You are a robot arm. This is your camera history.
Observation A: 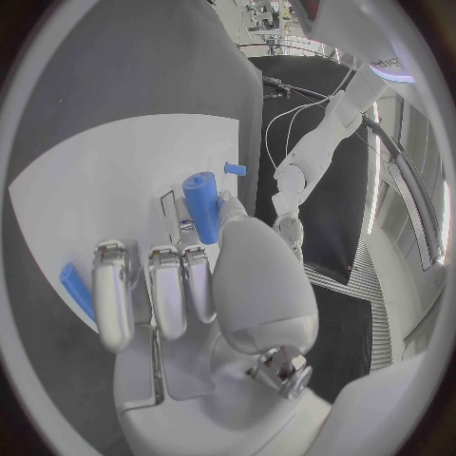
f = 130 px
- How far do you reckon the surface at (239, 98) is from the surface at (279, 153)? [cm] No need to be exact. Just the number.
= 61
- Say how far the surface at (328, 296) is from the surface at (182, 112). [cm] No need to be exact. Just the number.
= 128
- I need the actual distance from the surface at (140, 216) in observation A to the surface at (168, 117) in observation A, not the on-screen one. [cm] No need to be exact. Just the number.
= 9
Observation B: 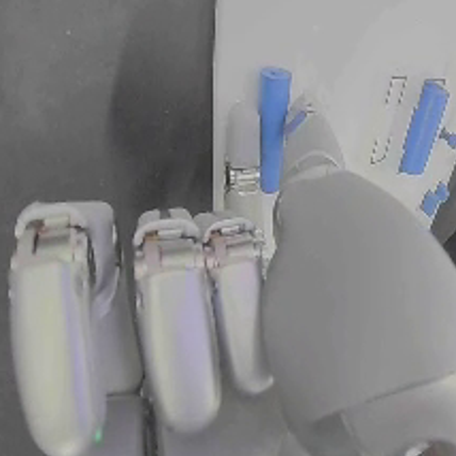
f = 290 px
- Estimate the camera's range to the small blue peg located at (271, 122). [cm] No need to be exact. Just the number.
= 13
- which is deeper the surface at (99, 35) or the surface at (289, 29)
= surface at (289, 29)
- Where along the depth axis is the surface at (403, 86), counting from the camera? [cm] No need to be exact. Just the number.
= 17
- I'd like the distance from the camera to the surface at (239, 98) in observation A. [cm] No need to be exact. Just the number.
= 27
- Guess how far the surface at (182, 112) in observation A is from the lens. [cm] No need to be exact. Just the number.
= 13
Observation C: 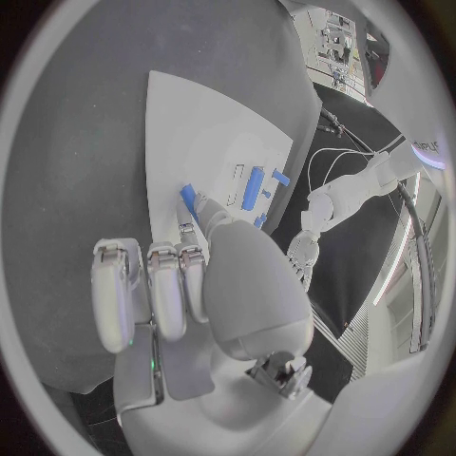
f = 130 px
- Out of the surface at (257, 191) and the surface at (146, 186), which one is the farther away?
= surface at (257, 191)
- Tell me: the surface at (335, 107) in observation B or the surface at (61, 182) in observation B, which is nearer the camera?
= surface at (61, 182) in observation B
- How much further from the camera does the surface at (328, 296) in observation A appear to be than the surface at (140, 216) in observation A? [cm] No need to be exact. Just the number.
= 69
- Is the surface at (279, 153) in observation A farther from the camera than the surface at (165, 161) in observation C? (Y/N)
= Y
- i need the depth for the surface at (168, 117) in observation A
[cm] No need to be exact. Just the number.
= 11
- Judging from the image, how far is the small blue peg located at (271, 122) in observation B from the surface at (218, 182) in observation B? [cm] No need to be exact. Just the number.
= 4
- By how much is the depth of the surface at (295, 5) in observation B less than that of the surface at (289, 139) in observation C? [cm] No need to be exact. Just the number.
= 19
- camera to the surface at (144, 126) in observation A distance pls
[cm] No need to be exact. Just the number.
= 9
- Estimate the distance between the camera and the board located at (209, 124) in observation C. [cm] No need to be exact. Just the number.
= 12
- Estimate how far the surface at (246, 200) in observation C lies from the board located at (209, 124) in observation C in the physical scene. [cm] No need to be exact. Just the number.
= 12
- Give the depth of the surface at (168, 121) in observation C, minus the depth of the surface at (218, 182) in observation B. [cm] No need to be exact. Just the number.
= -5
